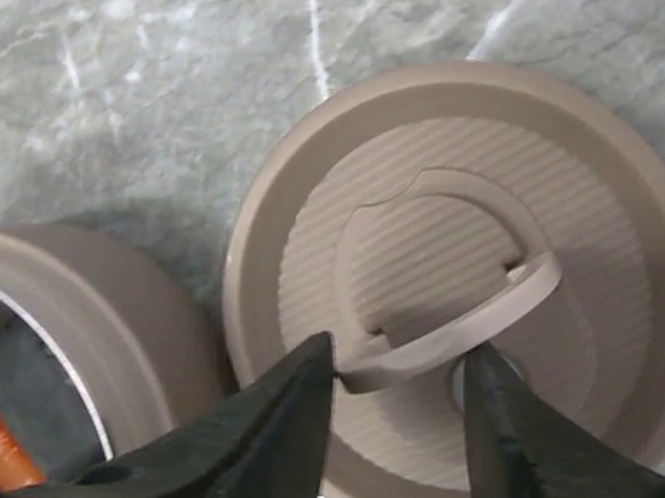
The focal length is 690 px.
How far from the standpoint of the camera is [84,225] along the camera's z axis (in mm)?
211

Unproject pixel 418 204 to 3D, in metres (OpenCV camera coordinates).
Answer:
(0.021, -0.011, 0.163)

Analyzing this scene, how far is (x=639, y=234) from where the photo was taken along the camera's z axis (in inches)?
5.73

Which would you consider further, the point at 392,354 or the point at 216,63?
the point at 216,63

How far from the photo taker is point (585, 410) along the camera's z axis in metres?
0.153

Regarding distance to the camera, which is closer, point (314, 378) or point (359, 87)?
point (314, 378)

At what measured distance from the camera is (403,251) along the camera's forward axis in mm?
165

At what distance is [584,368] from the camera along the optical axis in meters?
0.152

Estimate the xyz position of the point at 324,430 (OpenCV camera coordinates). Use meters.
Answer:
(-0.001, 0.036, 0.135)

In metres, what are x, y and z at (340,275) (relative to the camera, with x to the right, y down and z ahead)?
(0.002, 0.007, 0.171)

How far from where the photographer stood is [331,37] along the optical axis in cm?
17.9

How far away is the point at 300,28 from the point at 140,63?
4.8cm

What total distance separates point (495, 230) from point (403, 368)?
39 millimetres

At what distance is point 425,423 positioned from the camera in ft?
0.553

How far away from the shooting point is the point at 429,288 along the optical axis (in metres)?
0.163

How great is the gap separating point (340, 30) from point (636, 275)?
0.315ft

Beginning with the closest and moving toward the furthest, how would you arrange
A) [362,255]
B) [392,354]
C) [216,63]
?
[392,354]
[362,255]
[216,63]

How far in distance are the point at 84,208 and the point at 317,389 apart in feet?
0.379

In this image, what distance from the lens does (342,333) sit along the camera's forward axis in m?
0.172

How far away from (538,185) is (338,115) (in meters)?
0.048

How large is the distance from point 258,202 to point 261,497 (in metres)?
0.089

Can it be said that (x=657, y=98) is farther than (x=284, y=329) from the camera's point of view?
No

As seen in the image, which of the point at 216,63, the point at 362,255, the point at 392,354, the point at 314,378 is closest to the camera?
the point at 314,378
